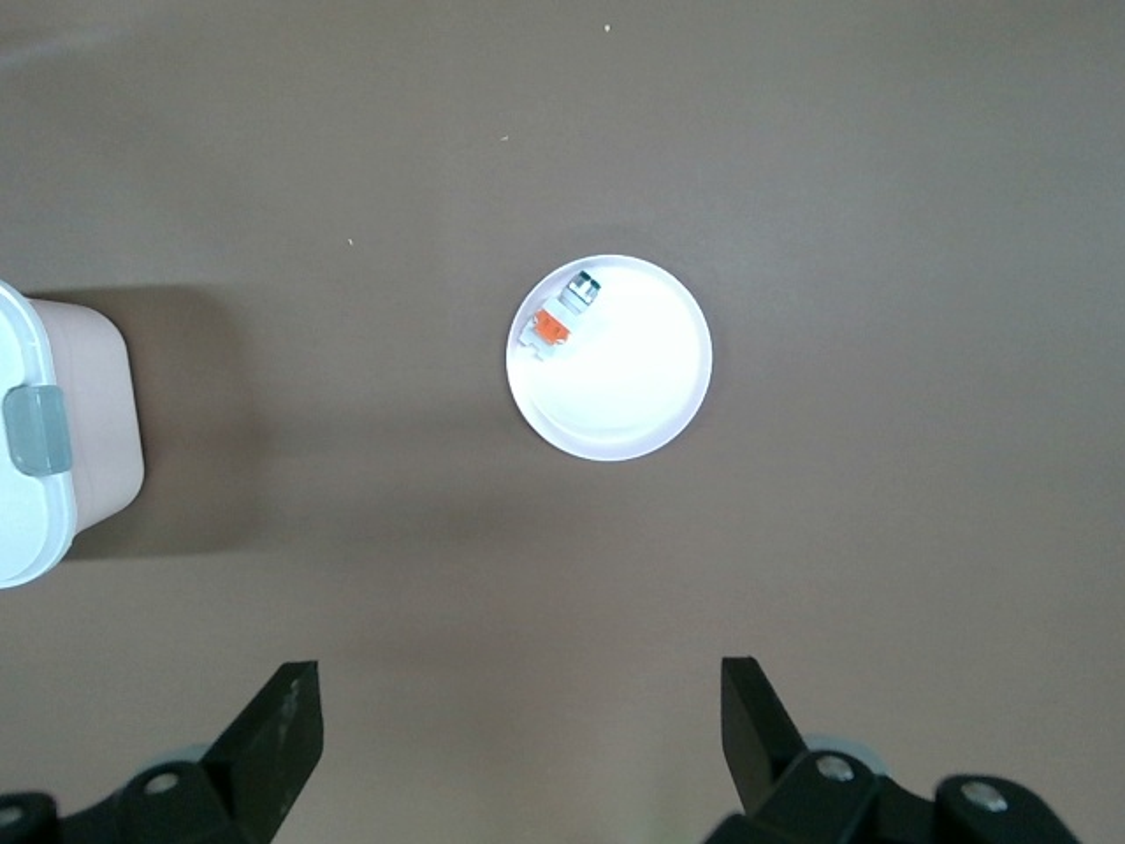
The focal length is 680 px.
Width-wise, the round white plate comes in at 18.4 centimeters.
